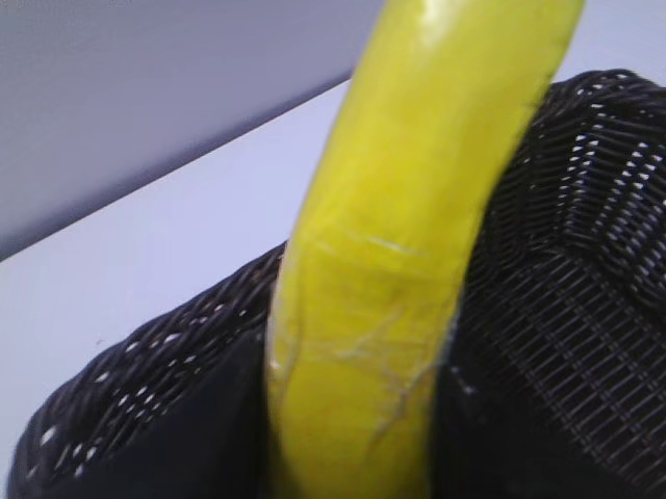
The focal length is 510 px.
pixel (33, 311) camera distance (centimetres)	27.4
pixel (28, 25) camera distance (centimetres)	27.7
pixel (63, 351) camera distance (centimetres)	26.2
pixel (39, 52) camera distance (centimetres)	28.6
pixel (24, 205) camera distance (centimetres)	32.2
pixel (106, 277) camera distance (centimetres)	28.3
